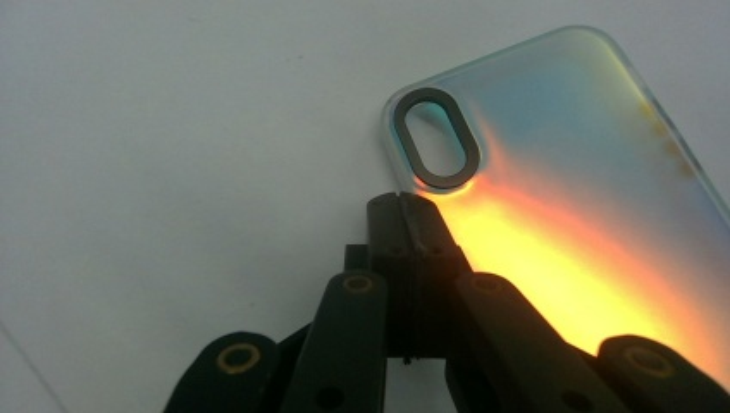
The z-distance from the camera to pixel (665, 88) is 0.115 m.
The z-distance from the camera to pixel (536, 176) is 0.097 m.
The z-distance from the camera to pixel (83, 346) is 0.115 m.
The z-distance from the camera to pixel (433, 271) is 0.075 m.
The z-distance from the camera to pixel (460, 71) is 0.112 m.
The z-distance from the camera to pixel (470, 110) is 0.103 m.
